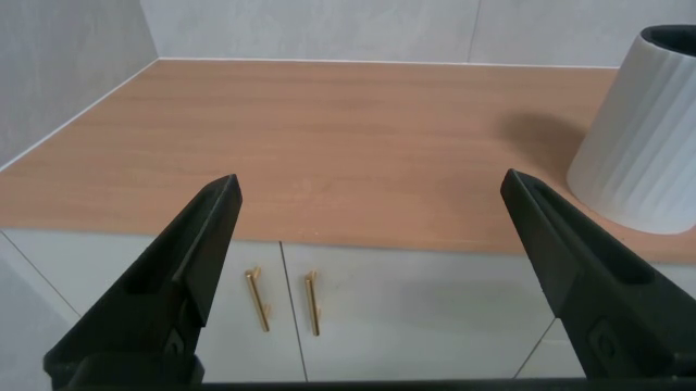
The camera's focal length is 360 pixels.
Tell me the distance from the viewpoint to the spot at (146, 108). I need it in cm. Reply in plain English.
68.7 centimetres, roughly.
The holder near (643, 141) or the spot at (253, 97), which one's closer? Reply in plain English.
Should be the holder near (643, 141).
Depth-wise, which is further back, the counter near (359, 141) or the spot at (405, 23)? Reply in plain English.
The farther one is the spot at (405, 23).
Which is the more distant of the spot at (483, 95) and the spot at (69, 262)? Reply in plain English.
I think the spot at (483, 95).
